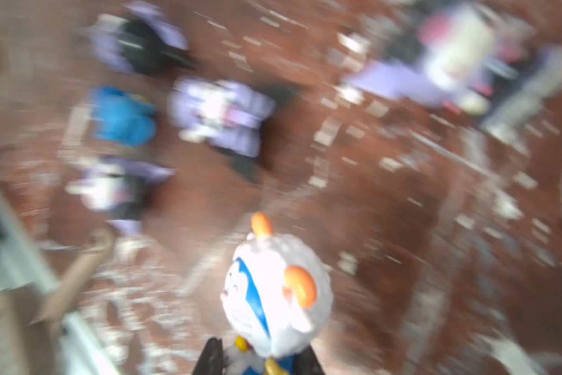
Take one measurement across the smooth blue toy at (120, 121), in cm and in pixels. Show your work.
Actual size ≈ 3.1 cm
Opposite edges: (115, 141), (128, 95)
Size in the image = √((128 - 115)² + (141 - 95)²) = 48 px
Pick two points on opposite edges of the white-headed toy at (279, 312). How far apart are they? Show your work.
Actual size ≈ 2.6 cm
Opposite edges: (222, 292), (321, 327)
Size in the image = √((321 - 222)² + (327 - 292)²) = 105 px
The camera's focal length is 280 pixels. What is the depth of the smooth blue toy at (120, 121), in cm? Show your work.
Depth = focal length · actual size / size in the image = 280 · 3.1 / 48 = 18.1 cm
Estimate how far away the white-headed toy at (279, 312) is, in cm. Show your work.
Depth = focal length · actual size / size in the image = 280 · 2.6 / 105 = 6.9 cm
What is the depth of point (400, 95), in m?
0.123
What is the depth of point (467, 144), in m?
0.124
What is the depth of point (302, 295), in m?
0.063
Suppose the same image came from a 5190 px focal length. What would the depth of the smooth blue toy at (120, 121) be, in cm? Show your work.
Depth = focal length · actual size / size in the image = 5190 · 3.1 / 48 = 335.2 cm
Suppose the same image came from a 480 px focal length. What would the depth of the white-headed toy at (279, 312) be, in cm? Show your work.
Depth = focal length · actual size / size in the image = 480 · 2.6 / 105 = 11.9 cm
